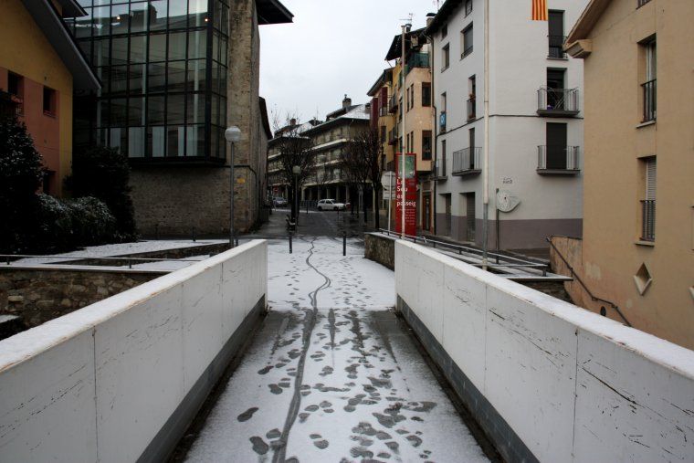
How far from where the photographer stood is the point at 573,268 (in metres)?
15.1

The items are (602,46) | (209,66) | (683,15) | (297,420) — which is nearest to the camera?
(297,420)

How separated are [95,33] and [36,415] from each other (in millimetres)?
30081

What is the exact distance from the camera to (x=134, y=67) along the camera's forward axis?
27172 millimetres

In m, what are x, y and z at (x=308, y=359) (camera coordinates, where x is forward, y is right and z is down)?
(6.08, -0.45, 1.47)

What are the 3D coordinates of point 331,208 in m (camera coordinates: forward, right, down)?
(67.31, -2.03, -2.90)

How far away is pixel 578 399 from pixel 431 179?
2991 cm

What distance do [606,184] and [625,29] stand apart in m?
3.70

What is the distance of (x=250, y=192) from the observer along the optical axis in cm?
3034

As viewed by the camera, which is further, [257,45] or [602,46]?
[257,45]

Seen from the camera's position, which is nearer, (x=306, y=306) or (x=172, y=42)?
(x=306, y=306)

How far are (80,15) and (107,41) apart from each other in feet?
14.7

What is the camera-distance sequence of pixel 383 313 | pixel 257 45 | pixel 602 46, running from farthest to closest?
pixel 257 45
pixel 602 46
pixel 383 313

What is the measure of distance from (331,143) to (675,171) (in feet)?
207

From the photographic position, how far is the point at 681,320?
1032 centimetres

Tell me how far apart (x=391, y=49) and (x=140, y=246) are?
3113 cm

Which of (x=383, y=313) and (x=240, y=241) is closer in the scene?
(x=383, y=313)

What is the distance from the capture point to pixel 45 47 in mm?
19359

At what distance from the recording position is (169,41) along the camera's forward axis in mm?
26672

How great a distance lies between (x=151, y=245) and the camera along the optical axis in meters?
17.6

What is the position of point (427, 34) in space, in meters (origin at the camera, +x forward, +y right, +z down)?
(32.41, 4.94, -12.06)

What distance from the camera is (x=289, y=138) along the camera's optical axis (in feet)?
135

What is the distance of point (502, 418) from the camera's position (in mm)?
3719
